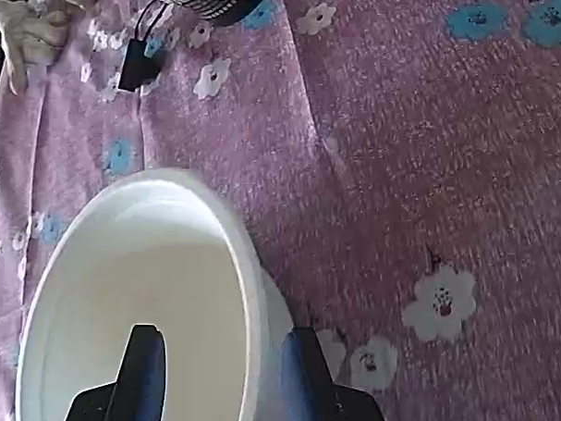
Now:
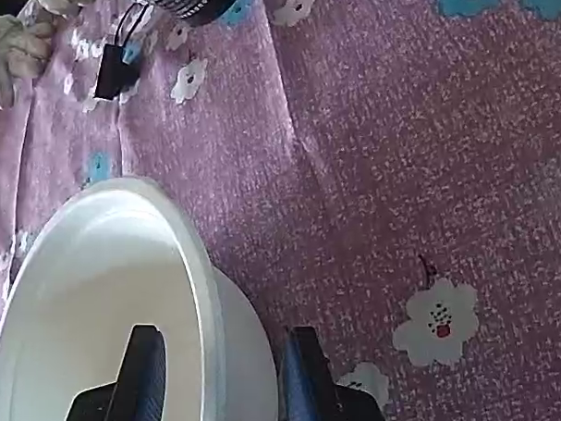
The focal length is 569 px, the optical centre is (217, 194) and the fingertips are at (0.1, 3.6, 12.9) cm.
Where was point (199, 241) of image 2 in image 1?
[240, 224]
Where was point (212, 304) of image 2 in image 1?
[253, 278]
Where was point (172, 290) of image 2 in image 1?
[202, 271]
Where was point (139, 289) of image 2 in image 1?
[170, 269]
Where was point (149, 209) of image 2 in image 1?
[189, 197]
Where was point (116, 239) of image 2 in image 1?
[154, 221]
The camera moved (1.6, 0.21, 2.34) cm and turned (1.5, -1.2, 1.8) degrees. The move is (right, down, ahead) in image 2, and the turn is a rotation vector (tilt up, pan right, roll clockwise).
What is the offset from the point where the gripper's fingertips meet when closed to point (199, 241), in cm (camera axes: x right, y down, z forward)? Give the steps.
Same point in image 1: (240, 224)
Lens distortion: small
Corrected for the turn = (240, 224) rotated by (-1.5, 1.2, -1.8) degrees = (253, 238)
Parallax in x = 253 − 199 = 54 px
Pixels from centre = 253 − 217 = 36 px
Depth = (focal length × move right − pixels from centre × move ahead) ÷ parallax = (569 × 1.6 − 36 × 2.34) ÷ 54 = (910.4 − 84.24) ÷ 54 = 826.16 ÷ 54 = 15.3 cm
Right of the camera = (x − centre x) × depth ÷ focal length = (199 − 217) × 15.3 ÷ 569 = -0.5 cm
Down from the camera = (y − centre y) × depth ÷ focal length = (241 − 194) × 15.3 ÷ 569 = 1.3 cm
Offset = (right, down, depth) − fingertips = (-0.5, 1.3, 15.3) − (0.1, 3.6, 12.9) = (-0.6, -2.3, 2.4) cm
Between the fingers? no
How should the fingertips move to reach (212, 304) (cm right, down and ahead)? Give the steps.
Same point in image 1: (253, 278)
Lens distortion: small
Corrected for the turn = (253, 278) rotated by (-1.5, 1.2, -1.8) degrees = (268, 292)
Parallax in x = 268 − 212 = 56 px
Pixels from centre = 268 − 217 = 51 px
Depth = (focal length × move right − pixels from centre × move ahead) ÷ parallax = (569 × 1.6 − 51 × 2.34) ÷ 56 = (910.4 − 119.34) ÷ 56 = 791.06 ÷ 56 = 14.1 cm
Right of the camera = (x − centre x) × depth ÷ focal length = (212 − 217) × 14.1 ÷ 569 = -0.1 cm
Down from the camera = (y − centre y) × depth ÷ focal length = (304 − 194) × 14.1 ÷ 569 = 2.7 cm
Offset = (right, down, depth) − fingertips = (-0.1, 2.7, 14.1) − (0.1, 3.6, 12.9) = (-0.2, -0.9, 1.2) cm
Between the fingers? maybe
